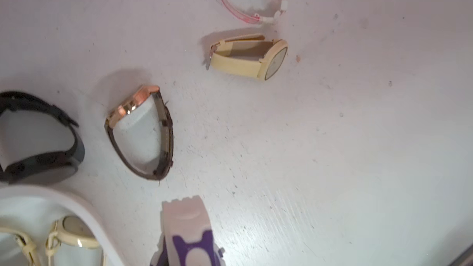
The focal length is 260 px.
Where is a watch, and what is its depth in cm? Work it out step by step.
Position in the image: (247, 55)
Edge pixels: (211, 46), (282, 62)
Size in the image = √((282 - 211)² + (62 - 46)²) = 73 px
Real size ≈ 6.7 cm
Depth = focal length × real size / size in the image = 260 × 6.7 / 73 = 23.9 cm
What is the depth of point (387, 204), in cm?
31.4
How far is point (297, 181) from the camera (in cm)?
27.5
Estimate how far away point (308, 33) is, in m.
0.27
